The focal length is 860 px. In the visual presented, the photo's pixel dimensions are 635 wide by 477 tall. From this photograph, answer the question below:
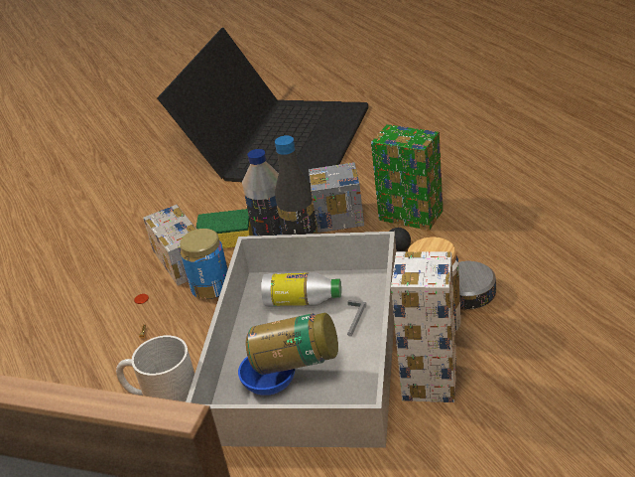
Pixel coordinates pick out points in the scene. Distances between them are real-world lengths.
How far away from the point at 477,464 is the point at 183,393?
405 millimetres

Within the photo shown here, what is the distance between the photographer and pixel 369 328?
4.298 feet

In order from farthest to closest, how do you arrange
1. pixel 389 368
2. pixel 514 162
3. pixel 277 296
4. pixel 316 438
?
pixel 514 162
pixel 277 296
pixel 389 368
pixel 316 438

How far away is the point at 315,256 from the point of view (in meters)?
1.424

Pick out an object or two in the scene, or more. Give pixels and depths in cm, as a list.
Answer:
- bottle (293, 192): 137.6 cm
- mug (160, 361): 122.5 cm
- jar (292, 343): 116.7 cm
- box (408, 176): 145.1 cm

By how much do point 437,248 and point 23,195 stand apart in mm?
966

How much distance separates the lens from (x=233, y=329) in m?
1.348

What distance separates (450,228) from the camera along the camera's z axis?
149.7 centimetres

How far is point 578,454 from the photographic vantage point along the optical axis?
3.531 feet

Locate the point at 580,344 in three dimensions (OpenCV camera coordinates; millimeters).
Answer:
(379, 152, 1230)

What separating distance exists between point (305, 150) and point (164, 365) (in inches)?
26.25

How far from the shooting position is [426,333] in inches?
43.43

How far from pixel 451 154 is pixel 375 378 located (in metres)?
0.623

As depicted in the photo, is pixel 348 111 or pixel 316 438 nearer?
pixel 316 438

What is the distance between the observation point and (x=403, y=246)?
4.711ft

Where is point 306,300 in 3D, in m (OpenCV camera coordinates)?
(-0.018, 0.098, 1.346)

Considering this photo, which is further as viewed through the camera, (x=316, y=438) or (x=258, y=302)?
(x=258, y=302)

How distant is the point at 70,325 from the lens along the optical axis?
141.2cm
